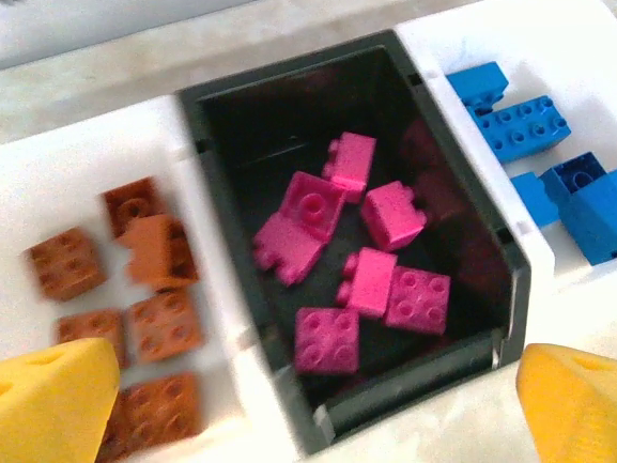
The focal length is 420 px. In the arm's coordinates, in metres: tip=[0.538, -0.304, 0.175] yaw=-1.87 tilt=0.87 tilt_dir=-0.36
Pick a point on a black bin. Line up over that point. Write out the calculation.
Black bin: at (289, 94)
Where the gripper would land: (302, 376)
Gap right in the image ≈ -0.010 m
Gap up in the image ≈ 0.140 m
Image right, in the arm's axes = (cos(yaw), sin(yaw)) = (cos(-1.87), sin(-1.87)) = (-0.295, -0.956)
Image up, in the arm's axes = (-sin(yaw), cos(yaw)) = (0.956, -0.295)
Move = gap right × image right + gap up × image up = -0.010 × (-0.295, -0.956) + 0.140 × (0.956, -0.295) = (0.137, -0.032) m
Target = tip + move = (0.538, -0.304) + (0.137, -0.032) = (0.675, -0.336) m
Distance to move = √(0.137² + (-0.032)²) = 0.141 m
Lined up before the move (within 0.02 m)? 0.141 ≥ 0.02, so no
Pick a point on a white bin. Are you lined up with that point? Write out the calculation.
White bin: at (577, 15)
Where the gripper would land: (302, 376)
Gap right in the image ≈ 0.155 m
Gap up in the image ≈ 0.195 m
Image right, in the arm's axes = (cos(yaw), sin(yaw)) = (cos(-1.87), sin(-1.87)) = (-0.295, -0.956)
Image up, in the arm's axes = (-sin(yaw), cos(yaw)) = (0.956, -0.295)
Move = gap right × image right + gap up × image up = 0.155 × (-0.295, -0.956) + 0.195 × (0.956, -0.295) = (0.141, -0.206) m
Target = tip + move = (0.538, -0.304) + (0.141, -0.206) = (0.679, -0.510) m
Distance to move = √(0.141² + (-0.206)²) = 0.250 m
Lined up (within 0.02 m)? 0.250 ≥ 0.02, so no
